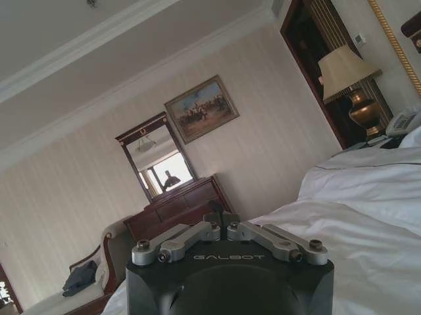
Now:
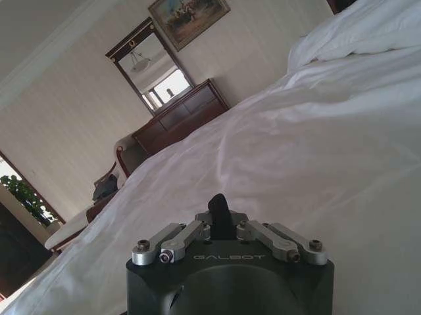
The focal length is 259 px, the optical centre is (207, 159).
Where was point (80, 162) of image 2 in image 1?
[61, 240]
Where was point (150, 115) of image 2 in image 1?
[147, 201]
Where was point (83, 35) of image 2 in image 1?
[99, 117]
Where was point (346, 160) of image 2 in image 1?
out of view
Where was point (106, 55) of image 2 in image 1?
[115, 138]
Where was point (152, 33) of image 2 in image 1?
[164, 125]
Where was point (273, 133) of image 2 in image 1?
out of view
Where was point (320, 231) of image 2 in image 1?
out of view
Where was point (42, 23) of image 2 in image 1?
[63, 104]
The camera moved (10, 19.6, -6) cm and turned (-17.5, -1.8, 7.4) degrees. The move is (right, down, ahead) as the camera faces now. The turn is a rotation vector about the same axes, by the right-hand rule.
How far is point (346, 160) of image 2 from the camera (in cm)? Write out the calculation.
Match in image 1: out of view, so can't triangulate
Depth ≈ 31.2 cm
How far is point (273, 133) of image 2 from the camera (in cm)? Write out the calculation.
Match in image 1: out of view, so can't triangulate
Depth ≈ 54.3 cm
